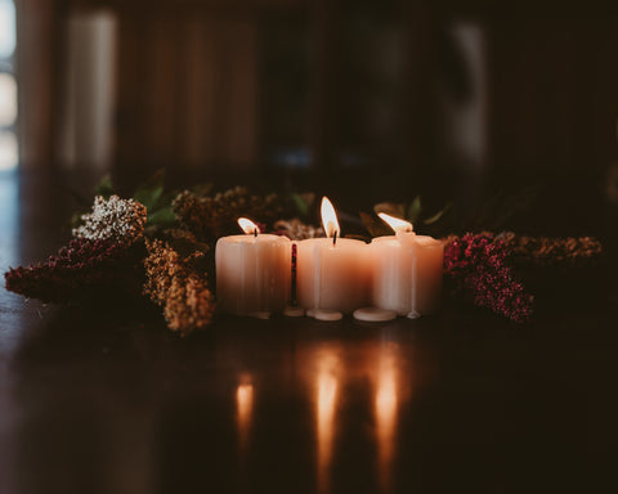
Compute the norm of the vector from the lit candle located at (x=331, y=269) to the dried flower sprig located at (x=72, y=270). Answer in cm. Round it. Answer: 17cm.
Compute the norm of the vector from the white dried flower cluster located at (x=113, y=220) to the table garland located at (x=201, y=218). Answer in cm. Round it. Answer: 8cm.
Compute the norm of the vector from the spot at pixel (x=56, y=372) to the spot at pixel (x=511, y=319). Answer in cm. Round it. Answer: 30cm.
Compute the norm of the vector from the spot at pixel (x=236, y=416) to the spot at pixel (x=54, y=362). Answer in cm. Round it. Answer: 13cm.
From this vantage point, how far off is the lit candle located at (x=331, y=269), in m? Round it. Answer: 0.72m.
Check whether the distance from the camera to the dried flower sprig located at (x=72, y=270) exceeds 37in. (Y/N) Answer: N.
